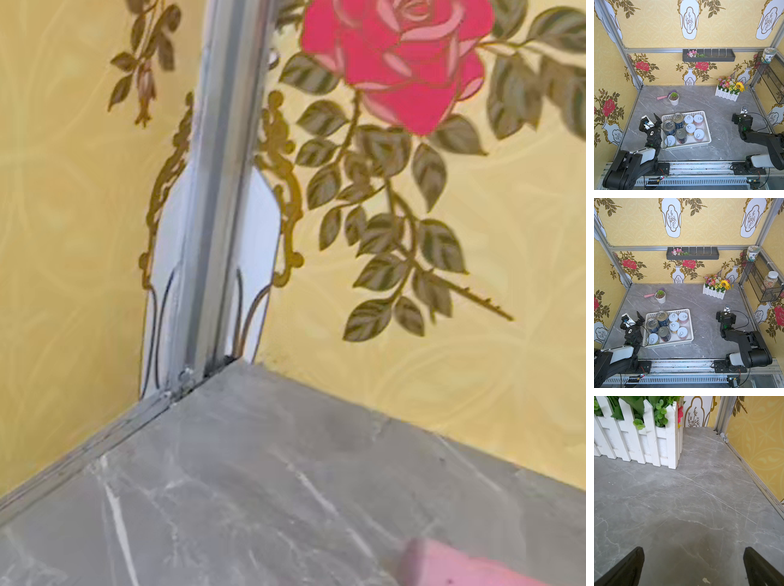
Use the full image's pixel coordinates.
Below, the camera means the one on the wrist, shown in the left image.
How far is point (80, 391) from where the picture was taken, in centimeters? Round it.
52 centimeters
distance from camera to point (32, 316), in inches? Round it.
18 inches
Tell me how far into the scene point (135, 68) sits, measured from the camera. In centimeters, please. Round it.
49 centimeters
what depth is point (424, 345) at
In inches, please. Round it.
23 inches
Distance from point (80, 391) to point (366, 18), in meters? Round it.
0.30 meters
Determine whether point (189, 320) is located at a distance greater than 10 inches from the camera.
Yes
